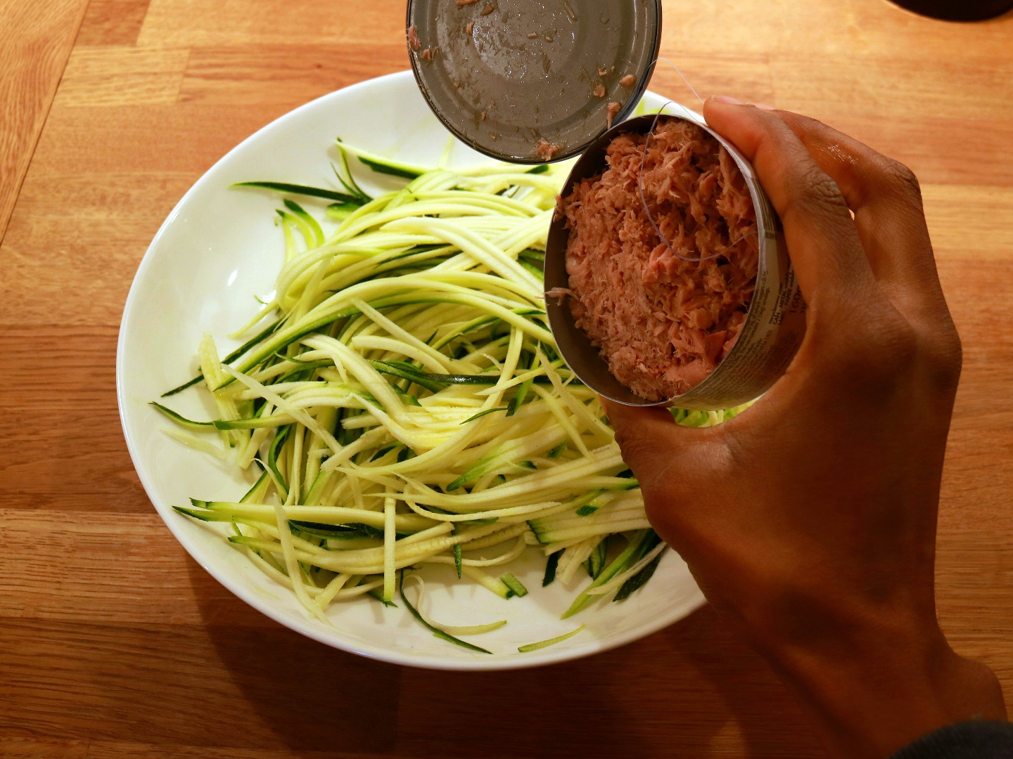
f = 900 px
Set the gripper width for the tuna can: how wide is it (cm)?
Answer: 8.2
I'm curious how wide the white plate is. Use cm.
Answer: 27.4
